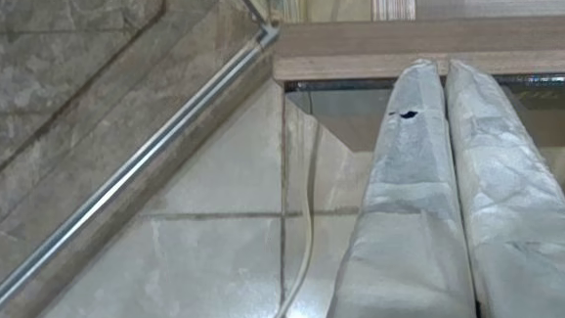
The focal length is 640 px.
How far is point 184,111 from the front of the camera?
1.875ft

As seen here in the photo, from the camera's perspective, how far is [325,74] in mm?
157

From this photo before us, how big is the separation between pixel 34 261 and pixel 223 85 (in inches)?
8.59

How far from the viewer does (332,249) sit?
572 millimetres

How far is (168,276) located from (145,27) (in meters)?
0.227

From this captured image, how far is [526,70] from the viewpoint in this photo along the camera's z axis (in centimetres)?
14.9

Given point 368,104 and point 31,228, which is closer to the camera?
point 368,104

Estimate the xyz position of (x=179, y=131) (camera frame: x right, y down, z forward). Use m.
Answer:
(-0.087, -0.027, 0.571)

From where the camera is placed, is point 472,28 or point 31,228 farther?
point 31,228

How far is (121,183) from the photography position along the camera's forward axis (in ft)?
1.894

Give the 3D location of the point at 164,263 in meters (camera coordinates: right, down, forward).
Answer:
(-0.103, 0.091, 0.600)

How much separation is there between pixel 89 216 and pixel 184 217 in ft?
0.259

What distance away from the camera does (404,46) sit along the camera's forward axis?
15.4cm

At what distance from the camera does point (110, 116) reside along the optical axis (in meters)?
0.593

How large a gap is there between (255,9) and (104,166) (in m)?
0.194

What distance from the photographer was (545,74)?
14.9 cm

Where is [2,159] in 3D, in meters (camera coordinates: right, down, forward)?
(-0.247, -0.002, 0.611)

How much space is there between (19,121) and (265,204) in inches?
9.20

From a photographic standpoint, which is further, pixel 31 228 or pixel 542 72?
pixel 31 228

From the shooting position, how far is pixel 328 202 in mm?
579
